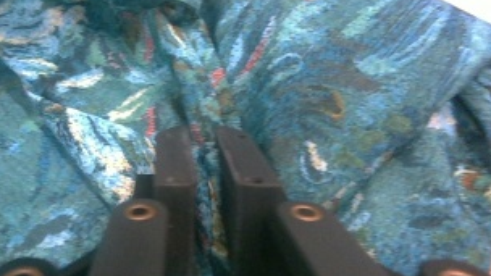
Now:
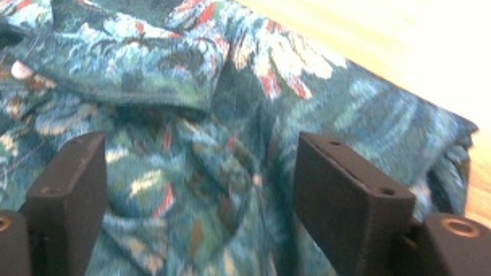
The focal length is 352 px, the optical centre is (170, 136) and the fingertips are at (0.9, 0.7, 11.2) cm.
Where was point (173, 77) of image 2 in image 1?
out of view
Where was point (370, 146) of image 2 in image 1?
[386, 59]
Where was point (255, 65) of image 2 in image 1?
out of view
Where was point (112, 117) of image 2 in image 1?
[81, 23]
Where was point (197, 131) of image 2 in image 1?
[182, 42]
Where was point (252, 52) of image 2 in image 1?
out of view
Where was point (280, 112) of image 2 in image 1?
[276, 12]
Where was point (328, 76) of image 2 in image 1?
out of view
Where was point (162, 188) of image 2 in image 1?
[144, 114]
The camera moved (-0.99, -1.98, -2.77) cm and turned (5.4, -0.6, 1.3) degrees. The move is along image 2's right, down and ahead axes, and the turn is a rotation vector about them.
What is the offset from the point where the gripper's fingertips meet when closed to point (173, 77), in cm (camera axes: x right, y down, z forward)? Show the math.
Match in image 1: out of view, so can't triangulate
Estimated depth ≈ 15.7 cm
Right of the camera = (x − centre x) × depth ÷ focal length = (173 − 170) × 15.7 ÷ 352 = 0.1 cm
Down from the camera = (y − centre y) × depth ÷ focal length = (77 − 136) × 15.7 ÷ 352 = -2.6 cm
Offset = (right, down, depth) − fingertips = (0.1, -2.6, 15.7) − (0.9, 0.7, 11.2) = (-0.8, -3.3, 4.5) cm
If I closed now, would that point be between the fingertips? no
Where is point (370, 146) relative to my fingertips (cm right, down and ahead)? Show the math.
Match in image 1: (386, 59)
Lens distortion: small
With the camera's turn undone = (386, 59) rotated by (-5.4, 0.6, -1.3) degrees = (386, 88)
Shift in y = 88 − 146 = -58 px
Pixels from centre = 88 − 136 = -48 px
Depth = (focal length × move down − pixels from centre × move ahead) ÷ shift = (352 × (-1.98) − (-48) × (-2.77)) ÷ (-58) = (-696.96 − 132.96) ÷ (-58) = -829.92 ÷ (-58) = 14.3 cm
Right of the camera = (x − centre x) × depth ÷ focal length = (370 − 170) × 14.3 ÷ 352 = 8.1 cm
Down from the camera = (y − centre y) × depth ÷ focal length = (146 − 136) × 14.3 ÷ 352 = 0.4 cm
Offset = (right, down, depth) − fingertips = (8.1, 0.4, 14.3) − (0.9, 0.7, 11.2) = (7.2, -0.3, 3.1) cm
If I closed now, would that point be between the fingertips? no
